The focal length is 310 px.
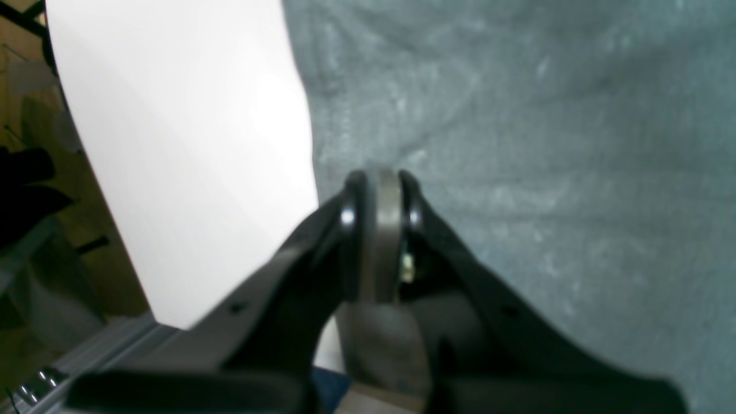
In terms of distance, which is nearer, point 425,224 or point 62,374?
point 425,224

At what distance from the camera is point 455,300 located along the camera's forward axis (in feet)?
0.239

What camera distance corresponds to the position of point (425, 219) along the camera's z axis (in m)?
0.091

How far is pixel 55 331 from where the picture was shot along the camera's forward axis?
2.992 feet

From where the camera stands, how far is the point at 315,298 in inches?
3.25

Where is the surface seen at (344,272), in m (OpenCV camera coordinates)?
(-0.009, 0.019, 0.098)

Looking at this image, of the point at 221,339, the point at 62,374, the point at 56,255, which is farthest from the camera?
the point at 56,255

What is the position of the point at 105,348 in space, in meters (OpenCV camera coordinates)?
(-0.362, 0.186, 0.414)

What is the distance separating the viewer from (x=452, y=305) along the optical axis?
0.074m

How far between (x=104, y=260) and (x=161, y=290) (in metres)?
1.410

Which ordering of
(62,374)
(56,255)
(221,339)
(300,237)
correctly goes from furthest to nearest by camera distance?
1. (56,255)
2. (62,374)
3. (300,237)
4. (221,339)

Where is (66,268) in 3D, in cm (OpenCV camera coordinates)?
(-93.4, 17.7, 93.2)

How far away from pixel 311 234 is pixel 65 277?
124.9 cm

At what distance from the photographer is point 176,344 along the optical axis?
5.4 centimetres

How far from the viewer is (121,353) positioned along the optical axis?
16.39 inches

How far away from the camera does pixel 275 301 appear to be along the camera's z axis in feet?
0.213

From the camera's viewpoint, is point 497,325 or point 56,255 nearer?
point 497,325

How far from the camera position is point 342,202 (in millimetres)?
97

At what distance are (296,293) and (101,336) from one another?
1.817 ft

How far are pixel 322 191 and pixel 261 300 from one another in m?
0.075

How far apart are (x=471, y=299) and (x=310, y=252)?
0.133 feet

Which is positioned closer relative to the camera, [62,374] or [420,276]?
[420,276]

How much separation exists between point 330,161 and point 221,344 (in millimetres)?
89
